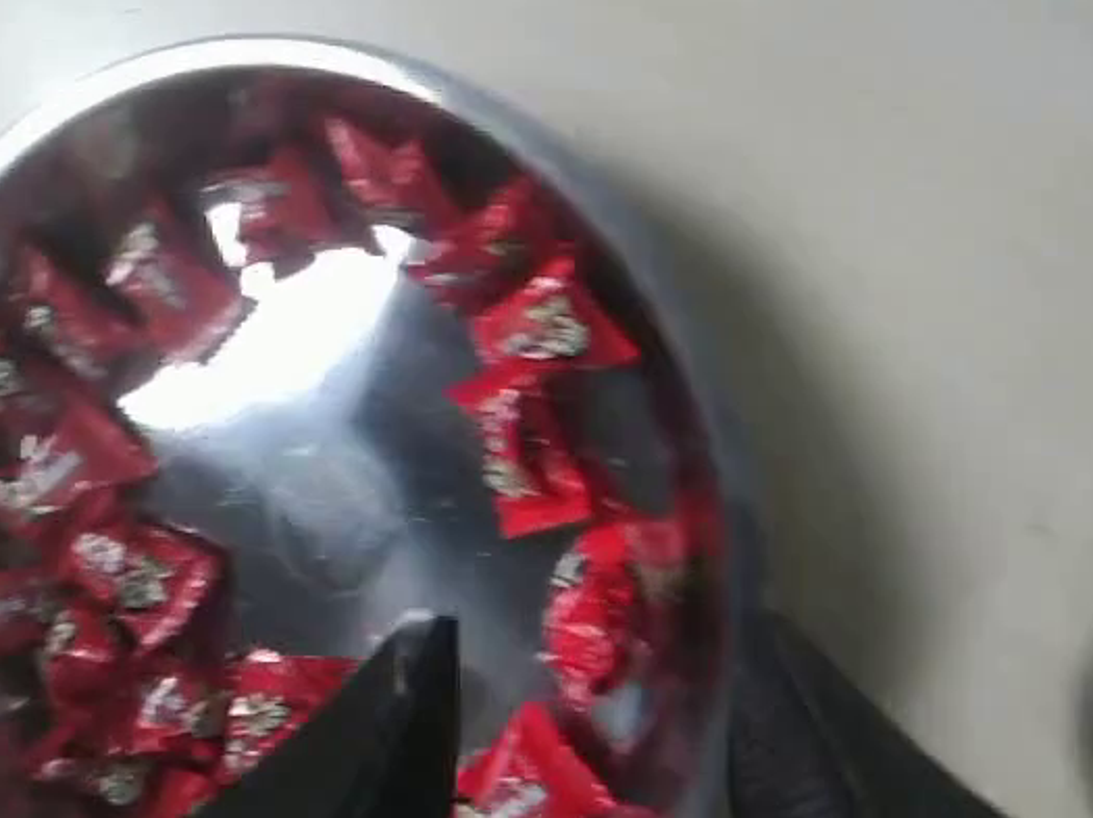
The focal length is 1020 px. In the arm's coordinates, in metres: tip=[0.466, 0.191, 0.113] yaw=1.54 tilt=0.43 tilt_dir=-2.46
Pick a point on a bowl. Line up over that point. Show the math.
Bowl: pixel (69, 125)
Spot straight below the gripper: (723, 559)
Offset right in the image ≈ -0.160 m
Offset up in the image ≈ 0.093 m
Image right, in the arm's axes = (cos(yaw), sin(yaw)) = (cos(1.54), sin(1.54)) = (0.031, 1.000)
Image up, in the arm's axes = (-sin(yaw), cos(yaw)) = (-1.000, 0.031)
Move = offset right × image right + offset up × image up = -0.160 × (0.031, 1.000) + 0.093 × (-1.000, 0.031) = (-0.098, -0.157) m
Goal = tip + move = (0.466, 0.191) + (-0.098, -0.157) = (0.368, 0.034) m
Distance to move = √((-0.098)² + (-0.157)²) = 0.185 m
Lined up already (within 0.02 m)? 0.185 ≥ 0.02, so no
